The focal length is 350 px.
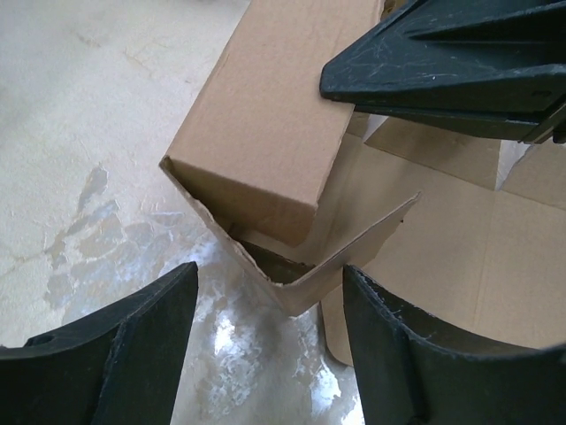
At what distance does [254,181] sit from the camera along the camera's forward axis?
12.0 centimetres

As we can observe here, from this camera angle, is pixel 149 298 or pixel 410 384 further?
pixel 149 298

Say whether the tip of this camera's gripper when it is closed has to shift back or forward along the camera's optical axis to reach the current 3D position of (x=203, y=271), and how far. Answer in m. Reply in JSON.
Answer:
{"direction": "forward", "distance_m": 0.056}

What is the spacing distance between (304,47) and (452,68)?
0.057 m

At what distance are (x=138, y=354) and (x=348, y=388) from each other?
0.132 m

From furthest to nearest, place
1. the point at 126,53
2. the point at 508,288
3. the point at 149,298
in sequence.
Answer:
1. the point at 126,53
2. the point at 508,288
3. the point at 149,298

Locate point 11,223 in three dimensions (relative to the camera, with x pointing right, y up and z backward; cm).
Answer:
(-16.7, -0.5, -20.5)

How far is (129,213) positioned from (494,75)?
0.202 m

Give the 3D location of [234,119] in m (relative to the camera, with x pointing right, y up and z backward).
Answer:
(-0.020, 0.036, -0.127)

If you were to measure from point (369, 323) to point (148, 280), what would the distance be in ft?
0.465

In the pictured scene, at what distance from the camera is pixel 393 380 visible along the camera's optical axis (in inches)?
3.22

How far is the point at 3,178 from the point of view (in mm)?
218

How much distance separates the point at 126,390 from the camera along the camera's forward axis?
82 mm

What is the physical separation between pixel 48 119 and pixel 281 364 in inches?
9.07

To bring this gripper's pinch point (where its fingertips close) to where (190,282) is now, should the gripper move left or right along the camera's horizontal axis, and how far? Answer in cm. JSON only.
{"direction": "left", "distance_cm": 3.1}

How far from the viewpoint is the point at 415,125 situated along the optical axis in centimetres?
23.9

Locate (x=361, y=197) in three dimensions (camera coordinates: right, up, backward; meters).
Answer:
(0.050, 0.013, -0.240)

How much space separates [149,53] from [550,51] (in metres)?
0.276

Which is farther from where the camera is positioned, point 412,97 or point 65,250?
point 65,250

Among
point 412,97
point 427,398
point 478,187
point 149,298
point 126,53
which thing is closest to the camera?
point 427,398

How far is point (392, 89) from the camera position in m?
0.121

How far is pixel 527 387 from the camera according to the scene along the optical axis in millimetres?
42

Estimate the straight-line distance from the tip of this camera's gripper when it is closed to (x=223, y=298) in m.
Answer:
0.063

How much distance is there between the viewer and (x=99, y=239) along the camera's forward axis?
20.7cm

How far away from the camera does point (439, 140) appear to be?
242 millimetres

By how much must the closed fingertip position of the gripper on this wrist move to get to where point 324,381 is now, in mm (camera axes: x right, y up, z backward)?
(27, -65, -36)

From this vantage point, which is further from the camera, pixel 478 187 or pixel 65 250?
pixel 478 187
